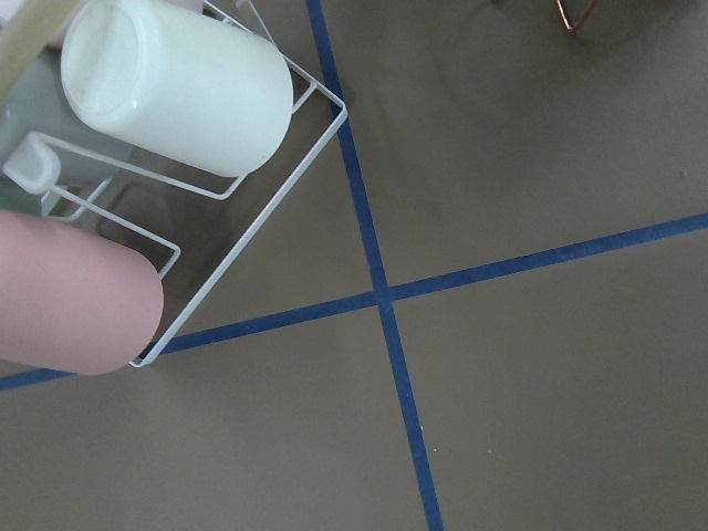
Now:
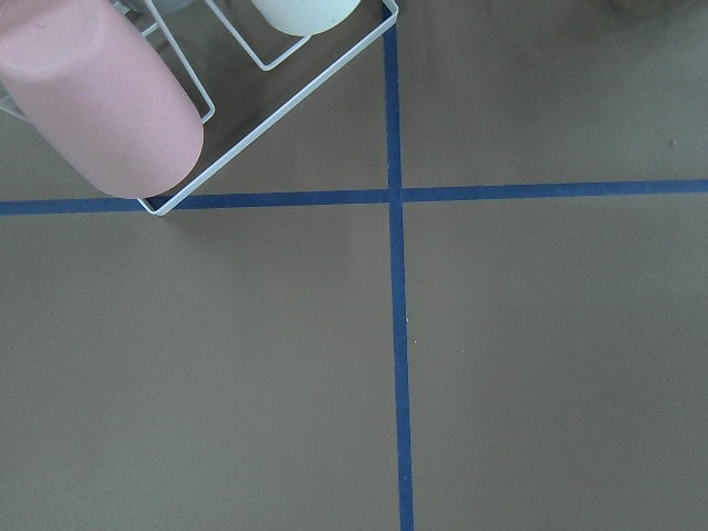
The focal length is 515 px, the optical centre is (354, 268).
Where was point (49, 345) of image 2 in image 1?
[65, 515]
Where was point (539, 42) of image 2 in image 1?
[505, 100]
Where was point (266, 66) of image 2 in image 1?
[222, 196]
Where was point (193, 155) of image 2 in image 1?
[153, 316]
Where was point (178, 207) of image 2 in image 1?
[163, 352]
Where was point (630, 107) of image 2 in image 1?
[623, 147]
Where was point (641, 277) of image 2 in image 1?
[679, 333]
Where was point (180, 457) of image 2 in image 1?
out of view
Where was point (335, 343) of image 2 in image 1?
[350, 466]
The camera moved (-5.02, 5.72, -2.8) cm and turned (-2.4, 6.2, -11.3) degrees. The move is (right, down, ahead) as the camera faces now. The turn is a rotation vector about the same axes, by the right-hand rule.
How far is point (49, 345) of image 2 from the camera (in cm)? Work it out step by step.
Match in image 1: (65, 515)
Lens distortion: small
Corrected for the turn = (65, 515) rotated by (2.4, -6.2, 11.3) degrees = (-52, 436)
Parallax in x = -52 − 49 = -101 px
Pixels from centre = -52 − 354 = -406 px
Depth = (focal length × move right − pixels from centre × move ahead) ÷ parallax = (515 × (-5.02) − (-406) × (-2.8)) ÷ (-101) = (-2585.3 − 1136.8) ÷ (-101) = -3722.1 ÷ (-101) = 36.9 cm
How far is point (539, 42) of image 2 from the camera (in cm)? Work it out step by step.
Match in image 1: (505, 100)
Lens distortion: small
Corrected for the turn = (505, 100) rotated by (2.4, -6.2, 11.3) degrees = (479, 108)
Parallax in y = 108 − 42 = 66 px
Pixels from centre = 108 − 268 = -160 px
Depth = (focal length × move down − pixels from centre × move ahead) ÷ parallax = (515 × 5.72 − (-160) × (-2.8)) ÷ 66 = (2945.8 − 448) ÷ 66 = 2497.8 ÷ 66 = 37.8 cm
